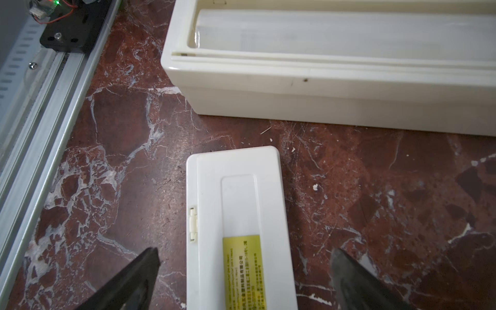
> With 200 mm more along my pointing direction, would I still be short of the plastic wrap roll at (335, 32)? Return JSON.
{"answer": false}
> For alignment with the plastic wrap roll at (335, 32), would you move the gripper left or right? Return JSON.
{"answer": "right"}
